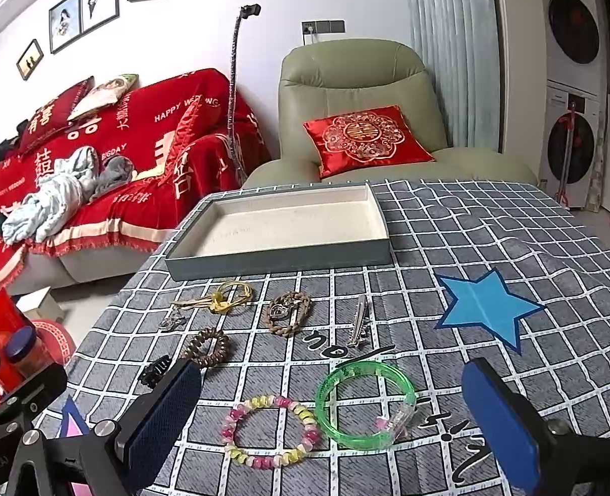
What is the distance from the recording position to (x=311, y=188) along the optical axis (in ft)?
1.79

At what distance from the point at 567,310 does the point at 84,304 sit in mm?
1862

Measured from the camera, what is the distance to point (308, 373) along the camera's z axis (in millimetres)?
244

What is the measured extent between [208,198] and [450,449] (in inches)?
25.49

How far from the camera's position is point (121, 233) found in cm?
111.1

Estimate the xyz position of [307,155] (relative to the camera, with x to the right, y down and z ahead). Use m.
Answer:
(0.004, -0.398, 1.288)

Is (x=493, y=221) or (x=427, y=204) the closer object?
(x=493, y=221)

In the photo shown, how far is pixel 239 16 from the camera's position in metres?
0.82

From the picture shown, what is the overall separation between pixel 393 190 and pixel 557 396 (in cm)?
46.8

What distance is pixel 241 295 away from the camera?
34.9 centimetres

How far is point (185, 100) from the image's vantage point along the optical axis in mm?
1488

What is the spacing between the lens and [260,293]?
35.1 cm

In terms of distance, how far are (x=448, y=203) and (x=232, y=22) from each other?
1798mm

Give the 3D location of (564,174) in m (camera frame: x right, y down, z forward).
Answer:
(1.408, -0.450, 1.226)

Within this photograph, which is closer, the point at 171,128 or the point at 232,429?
the point at 232,429

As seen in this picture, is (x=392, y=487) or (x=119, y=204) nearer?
(x=392, y=487)

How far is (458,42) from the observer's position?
104.3cm
